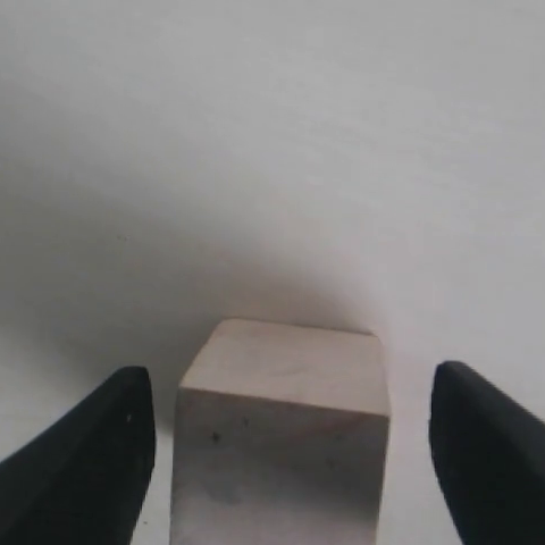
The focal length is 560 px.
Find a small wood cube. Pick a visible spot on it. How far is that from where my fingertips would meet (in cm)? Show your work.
Where the fingertips would meet: pixel (292, 408), depth ≈ 12.0 cm
Small wood cube: pixel (281, 434), depth ≈ 10.3 cm
Ahead = object depth - fingertip depth = 10.3 - 12.0 = -1.7 cm
Right of the fingertips ≈ -0.2 cm
Down from the fingertips ≈ 0.0 cm
Straight-line distance = √(ahead² + right² + down²) = √((-1.7)² + (-0.2)² + 0.0²) = 1.7 cm
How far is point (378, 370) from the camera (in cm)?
11.8
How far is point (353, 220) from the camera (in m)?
0.13
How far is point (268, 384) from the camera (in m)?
0.11
